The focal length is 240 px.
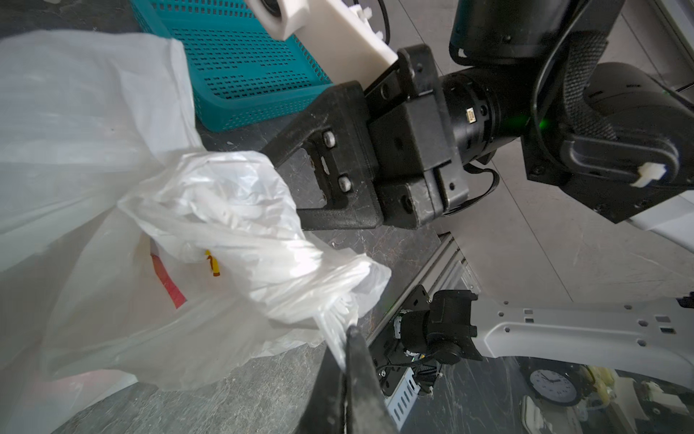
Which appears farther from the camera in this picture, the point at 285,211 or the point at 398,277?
the point at 398,277

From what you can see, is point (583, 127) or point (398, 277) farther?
point (398, 277)

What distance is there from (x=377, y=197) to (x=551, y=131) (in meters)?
0.105

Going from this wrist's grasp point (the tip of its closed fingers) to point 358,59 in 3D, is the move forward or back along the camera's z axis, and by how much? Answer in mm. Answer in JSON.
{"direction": "forward", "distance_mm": 29}

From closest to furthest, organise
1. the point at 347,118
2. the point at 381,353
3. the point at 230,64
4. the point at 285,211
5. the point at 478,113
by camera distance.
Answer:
the point at 285,211 → the point at 347,118 → the point at 478,113 → the point at 381,353 → the point at 230,64

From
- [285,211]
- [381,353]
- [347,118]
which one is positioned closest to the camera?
[285,211]

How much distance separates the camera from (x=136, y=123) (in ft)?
0.253

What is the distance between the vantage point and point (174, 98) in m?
0.084

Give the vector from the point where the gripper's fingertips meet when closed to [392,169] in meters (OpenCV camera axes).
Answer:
(0.022, -0.067, 0.020)

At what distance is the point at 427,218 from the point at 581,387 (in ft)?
2.601

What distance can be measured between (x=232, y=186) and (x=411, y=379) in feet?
1.564

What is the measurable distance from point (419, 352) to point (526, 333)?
0.173m

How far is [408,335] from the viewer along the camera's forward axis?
40.4 centimetres

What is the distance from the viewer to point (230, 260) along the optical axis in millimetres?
72

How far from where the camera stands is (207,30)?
43.3 centimetres

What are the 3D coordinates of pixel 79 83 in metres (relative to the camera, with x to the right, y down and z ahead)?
(-0.083, -0.036, 0.076)

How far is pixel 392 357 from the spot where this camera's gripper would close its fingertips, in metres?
0.371

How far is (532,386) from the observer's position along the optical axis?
632mm

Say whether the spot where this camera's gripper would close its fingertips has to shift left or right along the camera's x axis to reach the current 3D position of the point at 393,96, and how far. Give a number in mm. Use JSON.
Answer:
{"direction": "right", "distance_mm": 21}

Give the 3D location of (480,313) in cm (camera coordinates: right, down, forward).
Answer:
(18.0, 13.3, 32.5)

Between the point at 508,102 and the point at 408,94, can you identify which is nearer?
the point at 408,94

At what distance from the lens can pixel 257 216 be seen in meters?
0.079

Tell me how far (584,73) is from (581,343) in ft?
0.895

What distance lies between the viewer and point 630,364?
0.786 ft

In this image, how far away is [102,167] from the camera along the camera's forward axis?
0.082 meters

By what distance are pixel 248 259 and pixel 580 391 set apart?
0.857 m

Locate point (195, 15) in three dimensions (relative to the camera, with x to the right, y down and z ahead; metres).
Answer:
(-0.260, -0.307, 0.415)
